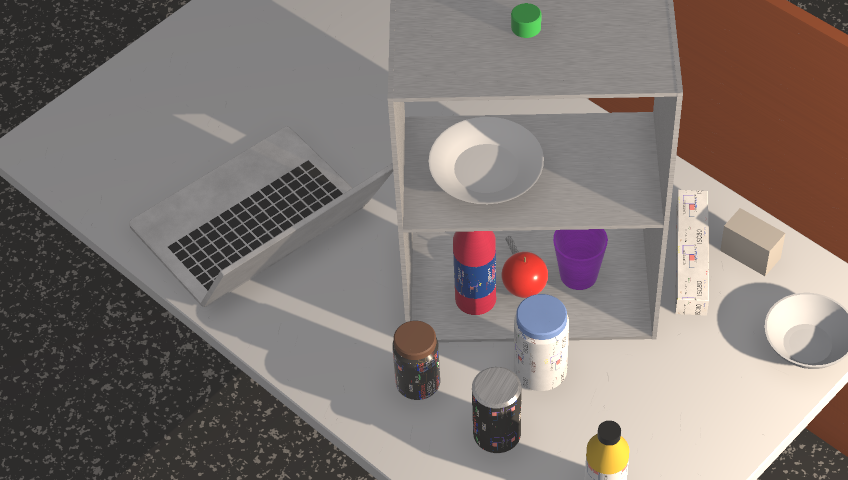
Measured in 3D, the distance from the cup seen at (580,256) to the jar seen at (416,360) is 34 centimeters.
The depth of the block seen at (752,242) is 263 centimeters.
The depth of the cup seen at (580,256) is 268 centimeters.
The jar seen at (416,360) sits 248 centimeters from the camera.
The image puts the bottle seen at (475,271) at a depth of 255 centimeters.
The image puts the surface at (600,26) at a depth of 227 centimeters.
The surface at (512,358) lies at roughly 260 centimeters from the camera.
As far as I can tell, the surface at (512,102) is 290 centimeters from the camera.
